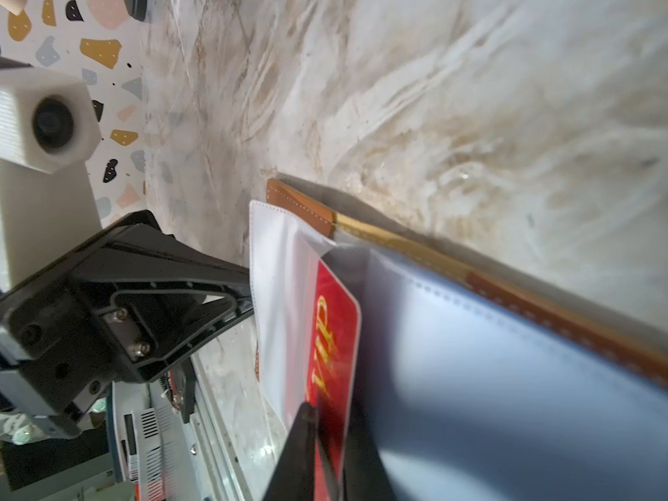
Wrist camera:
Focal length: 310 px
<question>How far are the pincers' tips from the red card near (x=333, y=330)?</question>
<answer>Something like 0.031 m.</answer>
